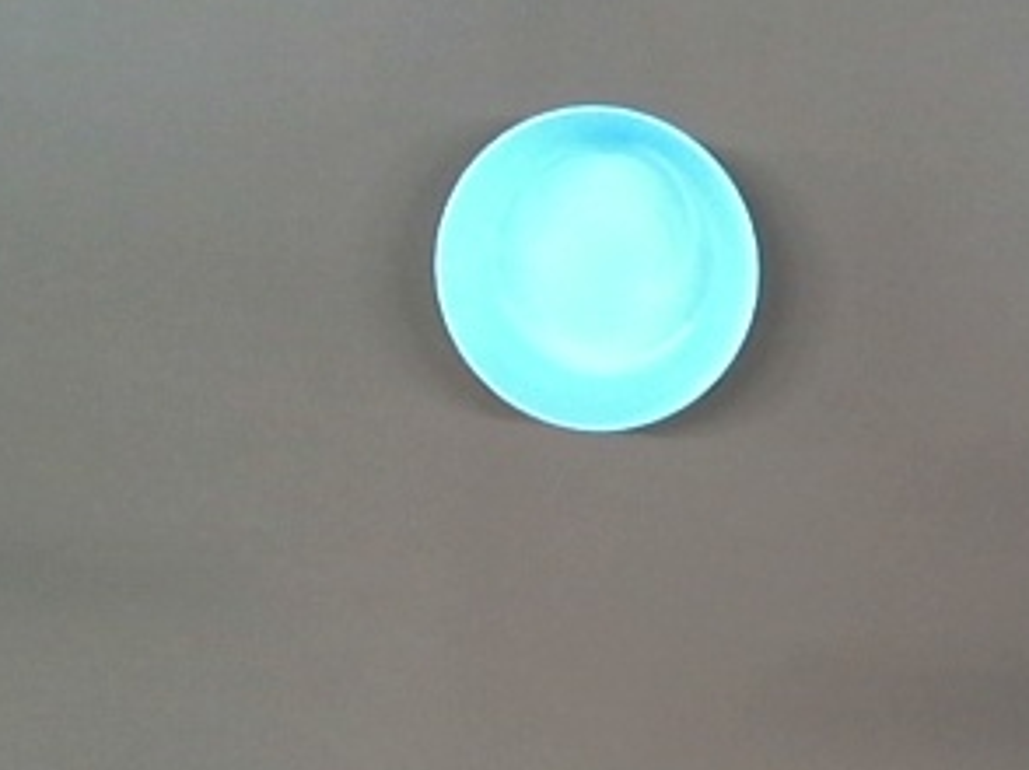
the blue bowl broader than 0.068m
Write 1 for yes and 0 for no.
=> 1
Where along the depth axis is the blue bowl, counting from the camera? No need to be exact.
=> approximately 0.54m
